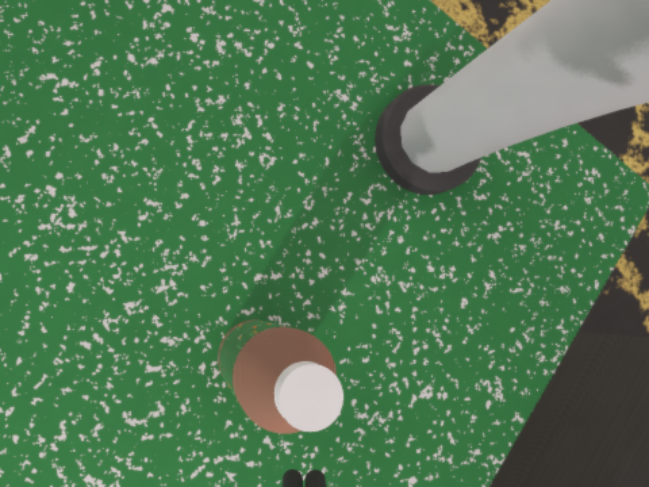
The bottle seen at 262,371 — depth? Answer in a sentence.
The camera sees the bottle seen at 262,371 at a depth of 28.4 centimeters.
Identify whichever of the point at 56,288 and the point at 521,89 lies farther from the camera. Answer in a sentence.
Comparing the point at 521,89 and the point at 56,288, the more distant object is the point at 56,288.
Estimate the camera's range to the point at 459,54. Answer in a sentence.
The range from the camera to the point at 459,54 is 50.2 centimeters.
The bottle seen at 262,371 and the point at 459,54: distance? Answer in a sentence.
The actual distance between the bottle seen at 262,371 and the point at 459,54 is close to 35.0 centimeters.
